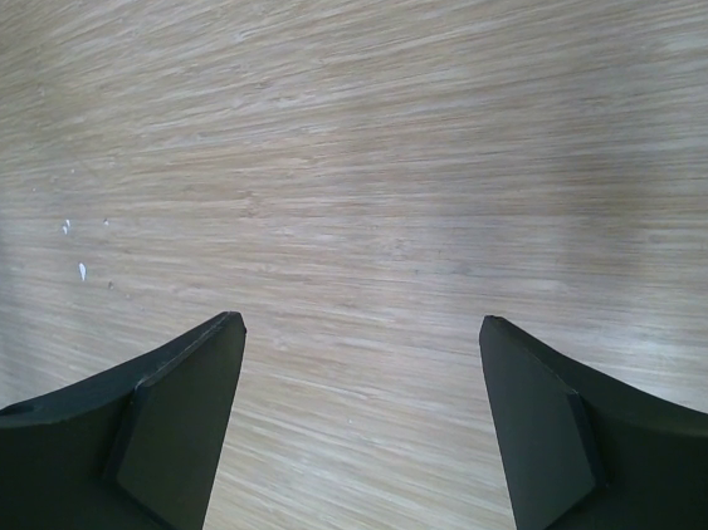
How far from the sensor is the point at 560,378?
91 millimetres

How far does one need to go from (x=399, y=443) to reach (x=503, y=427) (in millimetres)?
165

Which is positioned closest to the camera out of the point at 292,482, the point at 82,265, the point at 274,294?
the point at 274,294

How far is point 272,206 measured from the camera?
0.965 ft

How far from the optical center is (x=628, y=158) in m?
0.182

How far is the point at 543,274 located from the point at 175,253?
0.260 m

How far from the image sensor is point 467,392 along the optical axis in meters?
0.244

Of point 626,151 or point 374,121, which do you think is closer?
point 626,151

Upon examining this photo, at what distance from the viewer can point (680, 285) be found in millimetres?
181

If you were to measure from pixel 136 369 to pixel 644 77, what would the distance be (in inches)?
7.42

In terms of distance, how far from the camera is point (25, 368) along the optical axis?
0.578m

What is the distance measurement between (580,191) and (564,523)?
14.3cm

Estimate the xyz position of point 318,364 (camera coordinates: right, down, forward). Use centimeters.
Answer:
(-2.1, 6.1, 30.0)

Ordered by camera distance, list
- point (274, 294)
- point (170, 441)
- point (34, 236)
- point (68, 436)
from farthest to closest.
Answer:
point (34, 236), point (274, 294), point (170, 441), point (68, 436)

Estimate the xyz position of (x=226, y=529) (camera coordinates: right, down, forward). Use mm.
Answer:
(-103, 215, 401)

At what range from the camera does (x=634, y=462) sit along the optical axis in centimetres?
6.2

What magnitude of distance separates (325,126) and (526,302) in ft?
0.444

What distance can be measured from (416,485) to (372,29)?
242mm

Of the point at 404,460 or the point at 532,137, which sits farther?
the point at 404,460

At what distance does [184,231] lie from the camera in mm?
349

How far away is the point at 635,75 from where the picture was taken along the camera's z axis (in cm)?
17.5

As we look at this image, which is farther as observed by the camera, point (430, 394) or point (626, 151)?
point (430, 394)

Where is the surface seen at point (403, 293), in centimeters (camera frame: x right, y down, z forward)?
(2.5, 1.5, 25.4)
